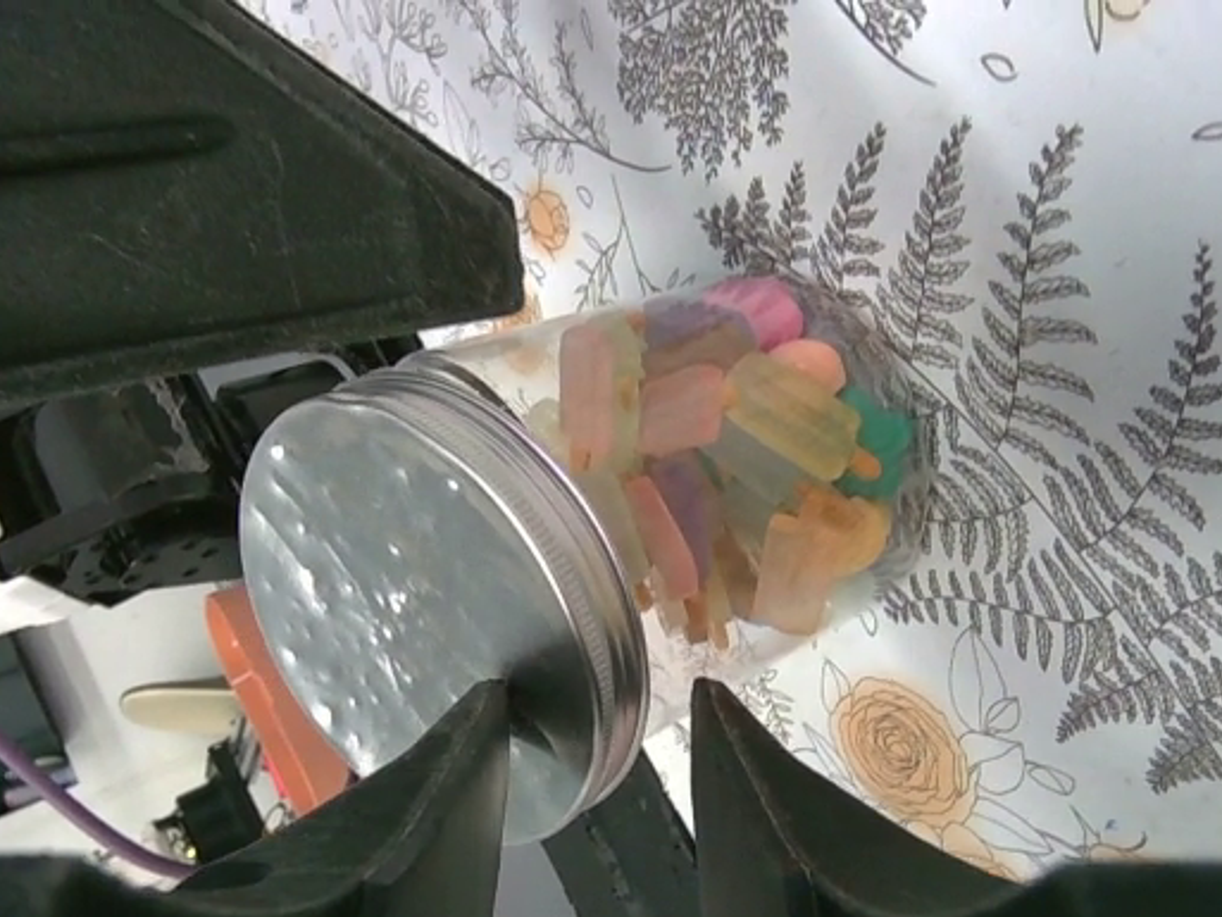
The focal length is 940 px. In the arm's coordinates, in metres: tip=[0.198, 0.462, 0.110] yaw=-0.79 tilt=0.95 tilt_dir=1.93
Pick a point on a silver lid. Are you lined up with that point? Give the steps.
Silver lid: pixel (425, 558)
Where the gripper would land if it went straight down: (701, 654)
Offset right in the image ≈ -0.026 m
Offset up in the image ≈ 0.020 m
Image right, in the arm's axes = (cos(yaw), sin(yaw)) = (cos(-0.79), sin(-0.79)) = (0.704, -0.710)
Image up, in the arm's axes = (-sin(yaw), cos(yaw)) = (0.710, 0.704)
Move = offset right × image right + offset up × image up = -0.026 × (0.704, -0.710) + 0.020 × (0.710, 0.704) = (-0.004, 0.033) m
Target = tip + move = (0.198, 0.462) + (-0.004, 0.033) = (0.194, 0.495) m
Distance to move = √((-0.004)² + 0.033²) = 0.033 m
Lined up (within 0.02 m)? 0.033 ≥ 0.02, so no
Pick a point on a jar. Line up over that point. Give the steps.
Jar: pixel (599, 510)
Where the gripper would land if it went straight down: (701, 654)
Offset right in the image ≈ -0.009 m
Offset up in the image ≈ 0.028 m
Image right, in the arm's axes = (cos(yaw), sin(yaw)) = (cos(-0.79), sin(-0.79)) = (0.704, -0.710)
Image up, in the arm's axes = (-sin(yaw), cos(yaw)) = (0.710, 0.704)
Move = offset right × image right + offset up × image up = -0.009 × (0.704, -0.710) + 0.028 × (0.710, 0.704) = (0.014, 0.026) m
Target = tip + move = (0.198, 0.462) + (0.014, 0.026) = (0.212, 0.488) m
Distance to move = √(0.014² + 0.026²) = 0.030 m
Already lined up (within 0.02 m)? 0.030 ≥ 0.02, so no
